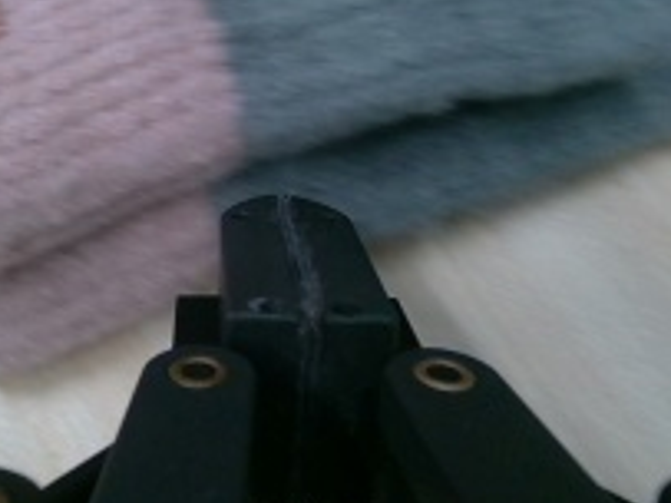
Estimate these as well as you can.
[INFO] distance from the surface at [345, 127] to the surface at [318, 213] (m): 0.018
[INFO] the surface at [203, 435] vs the surface at [629, 94] nearer: surface at [203, 435]
[INFO] the surface at [513, 186] depth from viewpoint (m): 0.124
[INFO] extra camera distance the surface at [599, 74] compared to the surface at [318, 213] (m): 0.021
[INFO] the surface at [345, 127] depth (from camera) (m): 0.112
[INFO] the surface at [447, 173] camera depth (m): 0.122
[INFO] the surface at [447, 173] distance from the surface at [599, 74] (m): 0.028
